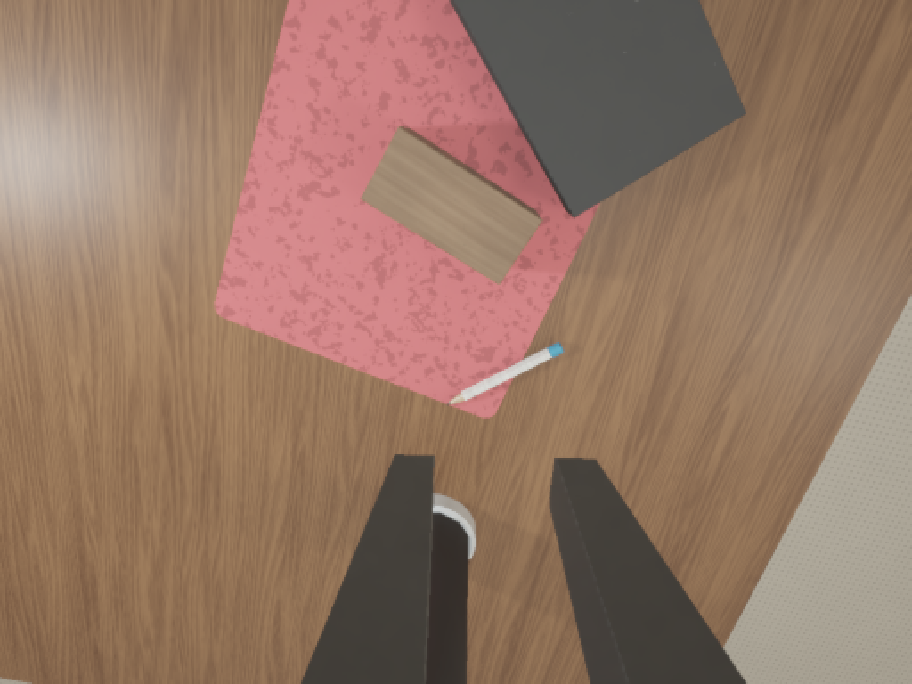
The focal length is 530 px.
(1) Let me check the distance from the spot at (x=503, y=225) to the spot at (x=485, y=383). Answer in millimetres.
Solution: About 157 millimeters
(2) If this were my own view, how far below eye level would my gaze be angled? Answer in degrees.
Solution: About 69°
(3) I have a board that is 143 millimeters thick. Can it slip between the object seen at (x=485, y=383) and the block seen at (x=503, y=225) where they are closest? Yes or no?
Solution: No
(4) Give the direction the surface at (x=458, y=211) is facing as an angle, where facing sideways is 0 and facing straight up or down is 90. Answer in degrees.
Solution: About 90°
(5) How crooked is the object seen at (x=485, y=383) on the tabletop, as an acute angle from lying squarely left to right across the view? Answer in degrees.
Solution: About 30°
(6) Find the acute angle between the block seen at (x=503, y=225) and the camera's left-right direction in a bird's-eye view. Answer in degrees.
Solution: About 32°
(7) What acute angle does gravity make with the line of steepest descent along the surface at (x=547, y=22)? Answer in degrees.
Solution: About 90°
